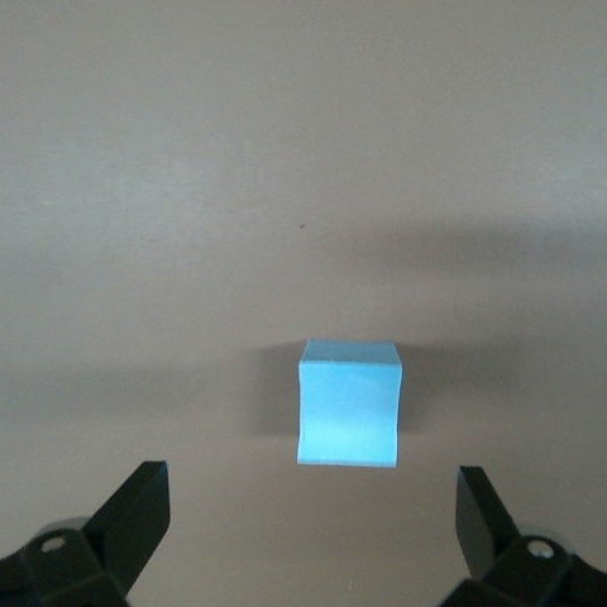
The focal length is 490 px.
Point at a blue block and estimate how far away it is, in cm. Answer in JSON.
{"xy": [349, 378], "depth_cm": 27.8}
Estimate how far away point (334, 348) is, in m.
0.31
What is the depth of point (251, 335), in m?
0.33
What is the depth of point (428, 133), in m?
0.31
